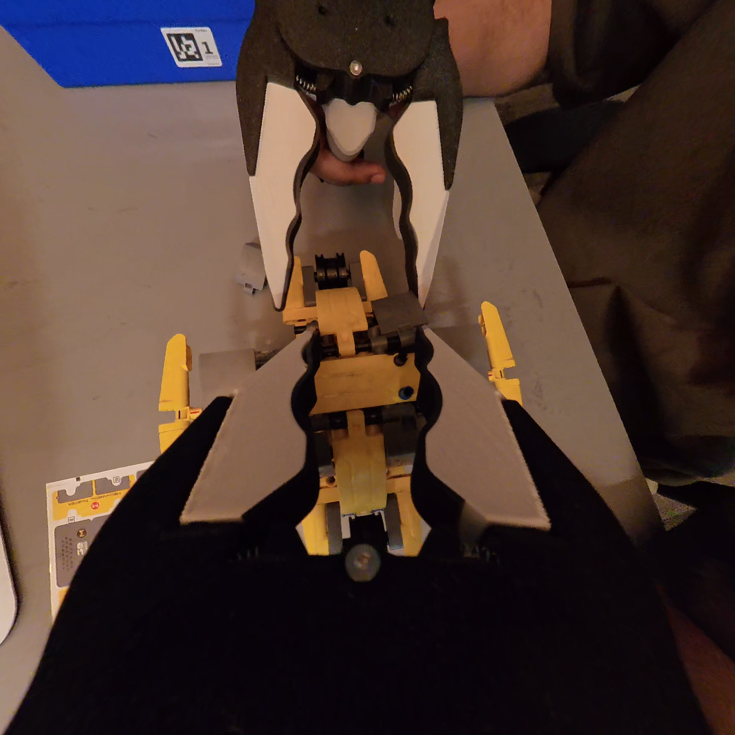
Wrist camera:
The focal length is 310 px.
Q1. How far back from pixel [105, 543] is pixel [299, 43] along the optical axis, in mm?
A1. 78 millimeters.

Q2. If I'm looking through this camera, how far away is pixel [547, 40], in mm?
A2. 292 millimeters.

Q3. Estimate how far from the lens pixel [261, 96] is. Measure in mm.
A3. 142 millimeters.

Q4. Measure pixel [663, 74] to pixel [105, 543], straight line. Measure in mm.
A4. 422 millimeters.

